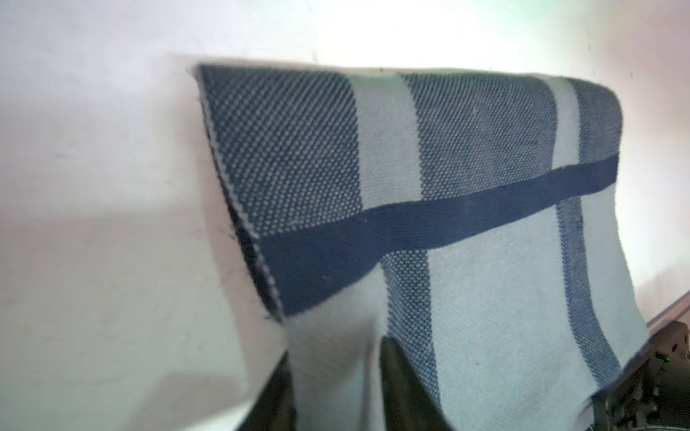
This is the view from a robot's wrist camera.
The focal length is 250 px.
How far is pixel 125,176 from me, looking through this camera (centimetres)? About 9.1 centimetres
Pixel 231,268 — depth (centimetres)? About 10.8 centimetres
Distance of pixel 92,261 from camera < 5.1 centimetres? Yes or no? No
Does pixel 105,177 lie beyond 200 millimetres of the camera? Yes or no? No
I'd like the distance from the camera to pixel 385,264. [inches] About 4.4 inches
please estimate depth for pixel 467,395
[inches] About 5.3 inches
